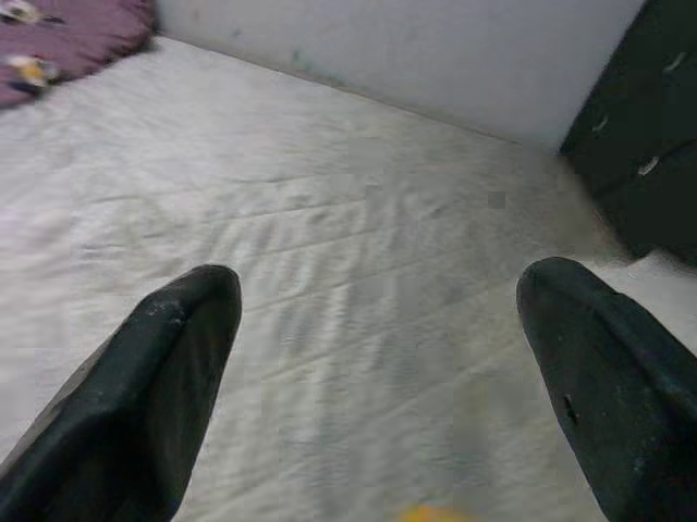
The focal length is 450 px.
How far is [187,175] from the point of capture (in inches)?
31.02

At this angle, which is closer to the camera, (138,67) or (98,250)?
(98,250)

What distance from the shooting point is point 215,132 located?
937 mm

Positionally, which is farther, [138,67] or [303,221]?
[138,67]

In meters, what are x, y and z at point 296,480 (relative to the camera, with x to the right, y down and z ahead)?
(-0.053, 0.214, 0.433)

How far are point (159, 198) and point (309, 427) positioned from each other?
1.490ft

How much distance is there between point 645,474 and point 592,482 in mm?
14

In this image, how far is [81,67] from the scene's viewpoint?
98.4 cm

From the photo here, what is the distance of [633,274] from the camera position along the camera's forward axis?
2.057 feet

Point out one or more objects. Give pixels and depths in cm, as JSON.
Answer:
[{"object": "bed", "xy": [359, 250], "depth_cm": 74.6}]

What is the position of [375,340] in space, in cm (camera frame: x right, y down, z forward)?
(3.3, 10.8, 60.1)

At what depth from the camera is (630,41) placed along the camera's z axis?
44.47 inches

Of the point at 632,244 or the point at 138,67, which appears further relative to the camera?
the point at 138,67

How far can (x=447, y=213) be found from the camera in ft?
3.01

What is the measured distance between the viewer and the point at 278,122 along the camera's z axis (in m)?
1.05

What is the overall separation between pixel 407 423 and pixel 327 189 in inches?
19.54

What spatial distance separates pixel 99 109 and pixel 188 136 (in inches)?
7.38

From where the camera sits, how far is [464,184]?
1.04 metres
